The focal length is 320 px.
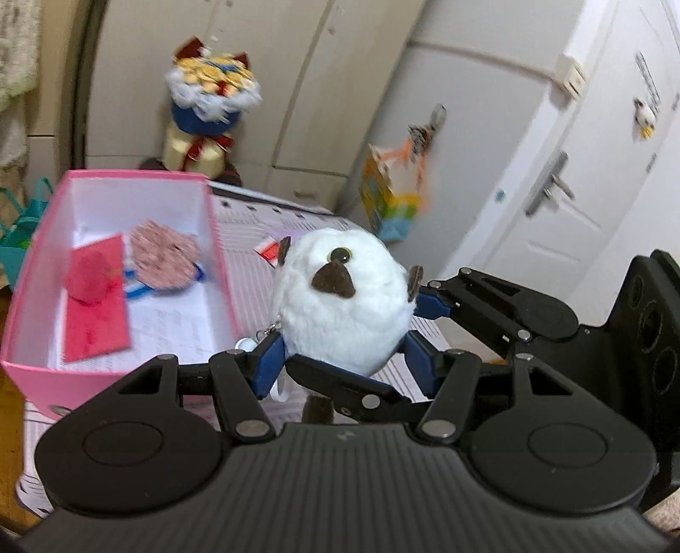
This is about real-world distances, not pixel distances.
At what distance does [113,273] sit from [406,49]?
4.134 ft

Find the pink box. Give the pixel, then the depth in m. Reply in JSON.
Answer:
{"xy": [178, 312], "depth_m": 0.341}

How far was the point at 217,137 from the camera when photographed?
78.0cm

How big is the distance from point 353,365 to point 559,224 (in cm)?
108.2

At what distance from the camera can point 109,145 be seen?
2.546 ft

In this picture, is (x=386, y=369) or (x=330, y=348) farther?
(x=386, y=369)

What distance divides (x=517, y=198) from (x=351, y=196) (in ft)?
2.39

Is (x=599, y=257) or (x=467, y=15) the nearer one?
(x=467, y=15)

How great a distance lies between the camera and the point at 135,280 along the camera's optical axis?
12.51 inches

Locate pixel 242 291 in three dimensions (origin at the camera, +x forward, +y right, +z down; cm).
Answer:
(42.0, -13.8, 4.0)

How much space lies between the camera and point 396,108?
3.600ft

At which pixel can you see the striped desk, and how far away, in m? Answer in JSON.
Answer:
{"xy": [242, 221], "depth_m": 0.542}

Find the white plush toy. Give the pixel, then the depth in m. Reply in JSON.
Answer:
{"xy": [344, 302], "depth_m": 0.136}

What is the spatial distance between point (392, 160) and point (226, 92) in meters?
0.52

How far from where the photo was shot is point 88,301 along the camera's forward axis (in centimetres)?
26.2

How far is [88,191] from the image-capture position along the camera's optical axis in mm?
311

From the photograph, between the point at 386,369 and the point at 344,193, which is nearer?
the point at 386,369

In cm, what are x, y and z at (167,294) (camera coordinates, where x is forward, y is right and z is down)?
(35.2, -21.9, 4.0)

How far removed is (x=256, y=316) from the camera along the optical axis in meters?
0.40

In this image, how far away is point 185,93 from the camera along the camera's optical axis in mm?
597
